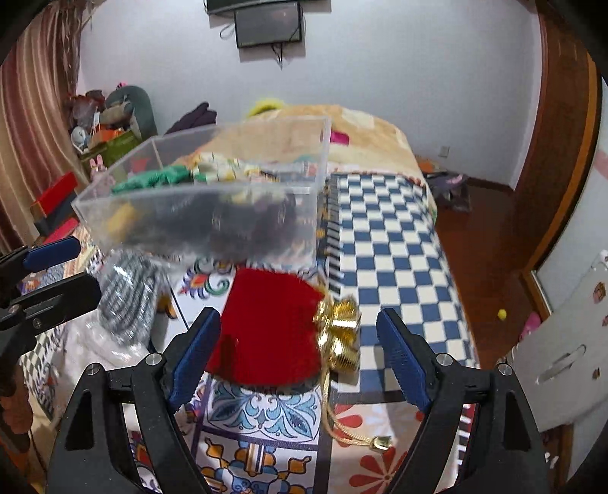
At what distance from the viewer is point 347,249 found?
19.0cm

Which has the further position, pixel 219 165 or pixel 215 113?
pixel 215 113

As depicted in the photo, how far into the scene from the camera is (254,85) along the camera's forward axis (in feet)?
4.02

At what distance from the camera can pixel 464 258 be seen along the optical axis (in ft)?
3.28

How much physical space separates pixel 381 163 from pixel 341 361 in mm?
589

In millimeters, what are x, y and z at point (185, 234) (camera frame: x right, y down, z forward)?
(-87, -14, 169)

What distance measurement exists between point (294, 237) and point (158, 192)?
10.0cm

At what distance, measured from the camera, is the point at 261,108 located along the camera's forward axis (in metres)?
1.32

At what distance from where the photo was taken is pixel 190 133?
0.26 m

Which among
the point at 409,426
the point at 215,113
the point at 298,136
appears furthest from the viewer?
the point at 215,113

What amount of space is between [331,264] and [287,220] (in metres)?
0.06

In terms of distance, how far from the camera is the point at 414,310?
0.475 ft

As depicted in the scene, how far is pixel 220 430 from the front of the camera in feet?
0.32

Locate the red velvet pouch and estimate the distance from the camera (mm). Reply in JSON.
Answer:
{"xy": [266, 327], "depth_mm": 125}

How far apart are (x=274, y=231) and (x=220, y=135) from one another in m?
0.19

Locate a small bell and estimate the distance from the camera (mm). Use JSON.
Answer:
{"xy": [382, 443], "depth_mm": 89}

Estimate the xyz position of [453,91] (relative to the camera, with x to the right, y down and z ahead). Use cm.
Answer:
(107.7, -110.2, 105.2)

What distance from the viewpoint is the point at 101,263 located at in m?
0.20
